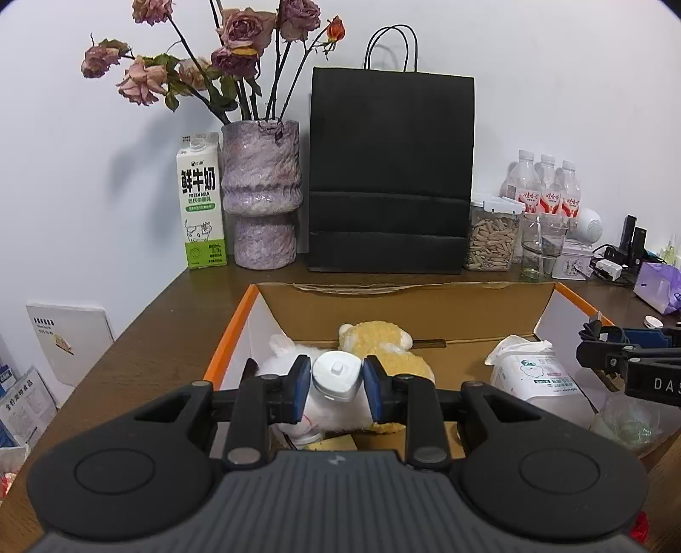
> Figure out the depth difference between the point at column 238, row 69 and the closer point at column 235, row 477
[meters]
0.276 m.
